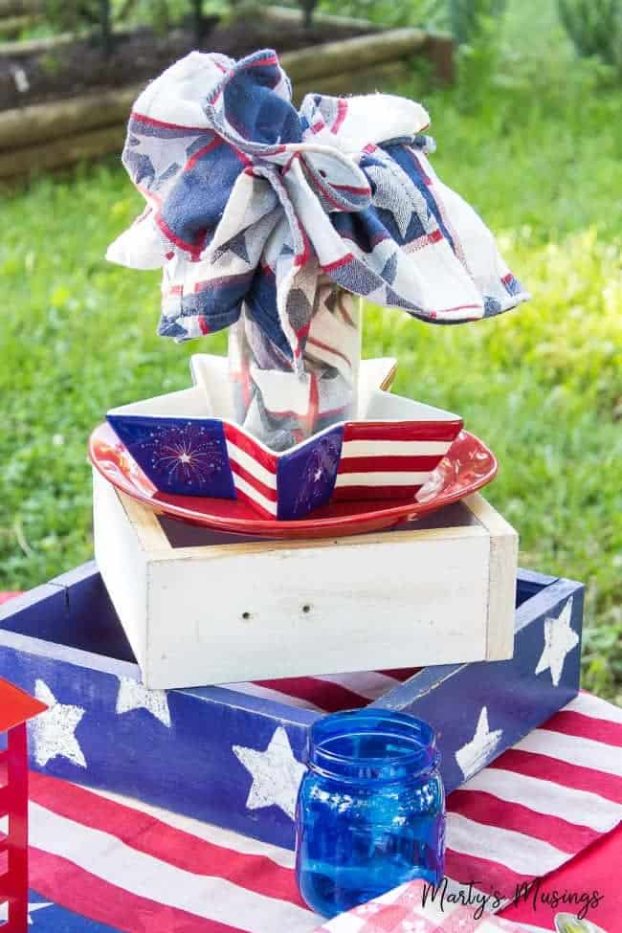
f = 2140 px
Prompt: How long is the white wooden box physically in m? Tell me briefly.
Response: Estimated 0.3 m.

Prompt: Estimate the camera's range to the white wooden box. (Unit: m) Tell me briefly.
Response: Looks like 1.4 m.

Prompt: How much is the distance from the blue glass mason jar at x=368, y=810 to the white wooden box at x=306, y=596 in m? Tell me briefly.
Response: About 0.2 m.

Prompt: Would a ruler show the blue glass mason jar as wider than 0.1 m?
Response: No.

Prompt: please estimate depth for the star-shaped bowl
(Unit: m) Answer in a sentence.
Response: The camera is 1.3 m from the star-shaped bowl.

